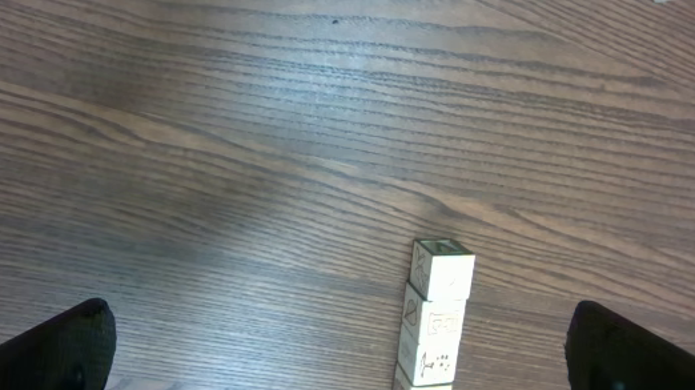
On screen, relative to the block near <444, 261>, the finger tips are lower.
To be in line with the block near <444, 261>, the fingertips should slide 6.8 cm to the right.
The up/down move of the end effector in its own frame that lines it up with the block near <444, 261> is 9.6 cm down.
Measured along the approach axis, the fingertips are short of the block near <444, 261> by 14.5 cm.
